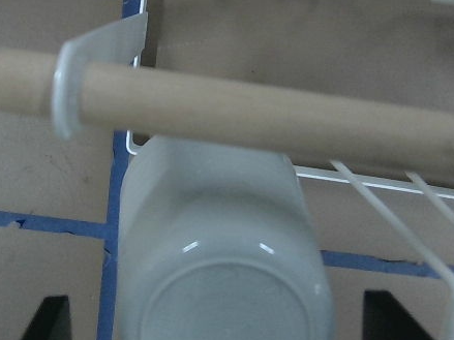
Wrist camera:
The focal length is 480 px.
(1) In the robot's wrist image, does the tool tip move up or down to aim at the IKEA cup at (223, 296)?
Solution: Up from the camera's view.
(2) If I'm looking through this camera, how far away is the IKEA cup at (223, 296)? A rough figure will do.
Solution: Looks like 120 mm.
